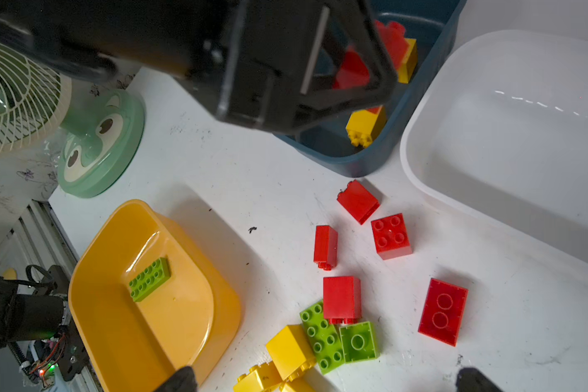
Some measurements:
Prompt: Which half of the photo could be discarded by mistake without losing the part of the white container at column 560, row 135, left or right?
Response: left

Prompt: Suppose the photo fades out column by column, beginning on the left. Is the red lego at column 444, row 306 gone before the middle of the picture?
Response: no

